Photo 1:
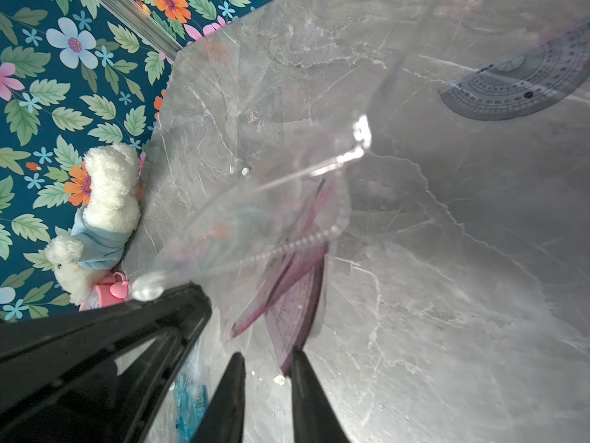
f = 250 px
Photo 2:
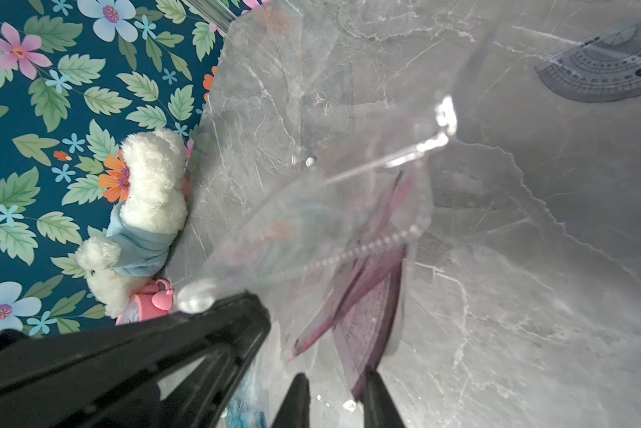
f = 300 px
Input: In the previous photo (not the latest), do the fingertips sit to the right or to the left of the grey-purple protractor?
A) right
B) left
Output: B)
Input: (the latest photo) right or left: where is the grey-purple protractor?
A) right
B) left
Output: A)
